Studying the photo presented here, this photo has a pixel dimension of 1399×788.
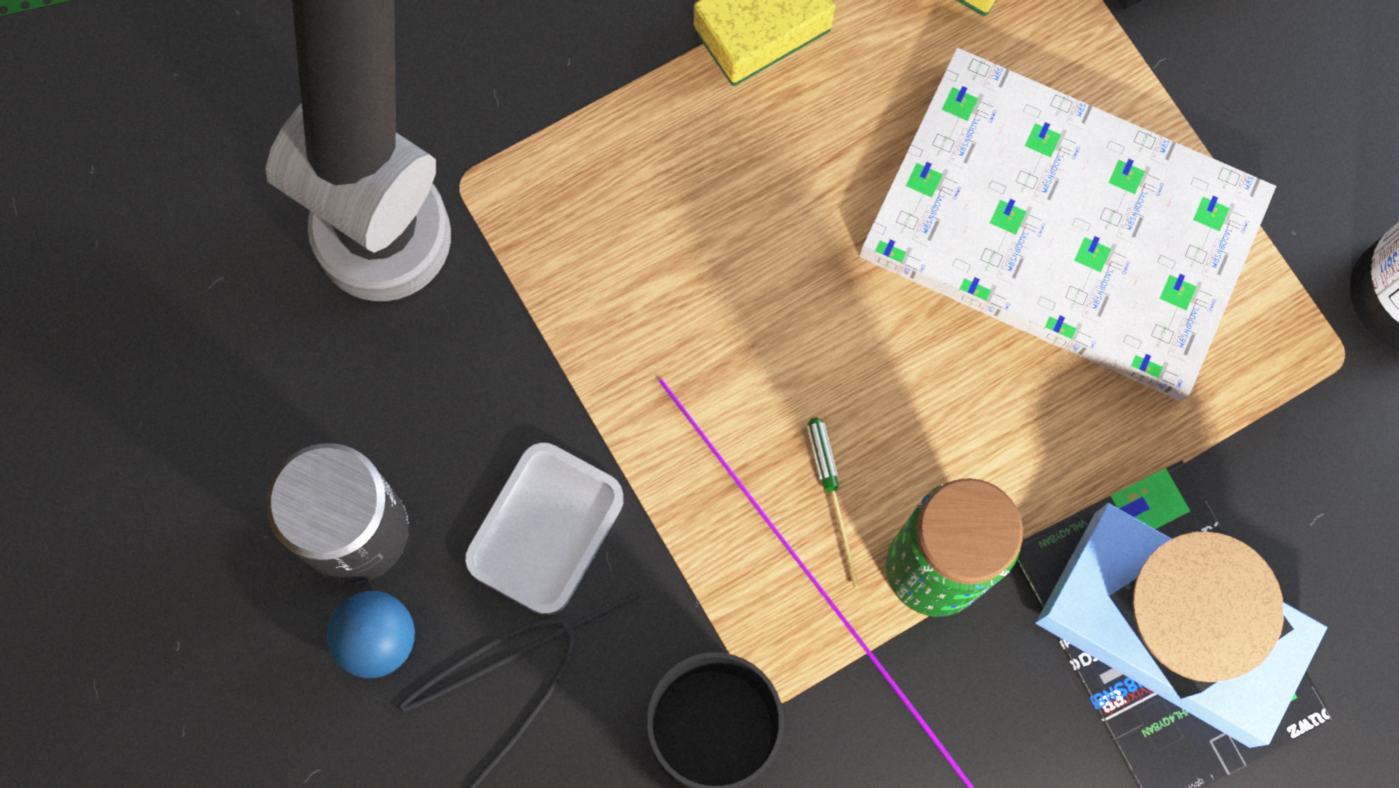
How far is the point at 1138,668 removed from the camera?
3.733ft

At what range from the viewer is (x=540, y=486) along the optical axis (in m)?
1.21

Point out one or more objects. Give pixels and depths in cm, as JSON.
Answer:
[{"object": "jar", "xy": [954, 547], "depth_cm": 105.2}, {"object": "sponge", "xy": [758, 31], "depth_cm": 125.8}]

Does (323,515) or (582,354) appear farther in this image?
(582,354)

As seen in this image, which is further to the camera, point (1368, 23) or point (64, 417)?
point (1368, 23)

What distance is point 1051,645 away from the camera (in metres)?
1.19

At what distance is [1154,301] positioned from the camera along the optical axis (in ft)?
4.04

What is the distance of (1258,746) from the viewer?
116.5 centimetres

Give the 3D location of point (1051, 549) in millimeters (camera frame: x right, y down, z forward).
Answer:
(239, 105, 1196)

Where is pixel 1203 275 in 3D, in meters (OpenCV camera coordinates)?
(0.354, -0.083, 1.236)

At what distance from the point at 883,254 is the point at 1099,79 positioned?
0.22 meters

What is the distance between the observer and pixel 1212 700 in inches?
44.60

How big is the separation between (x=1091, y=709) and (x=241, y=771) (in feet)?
1.86

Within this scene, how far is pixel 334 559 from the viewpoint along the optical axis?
3.598 ft

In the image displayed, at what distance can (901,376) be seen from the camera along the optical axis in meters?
1.24

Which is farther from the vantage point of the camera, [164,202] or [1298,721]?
[164,202]

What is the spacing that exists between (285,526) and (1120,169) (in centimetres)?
62.8

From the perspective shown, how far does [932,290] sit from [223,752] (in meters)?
0.58
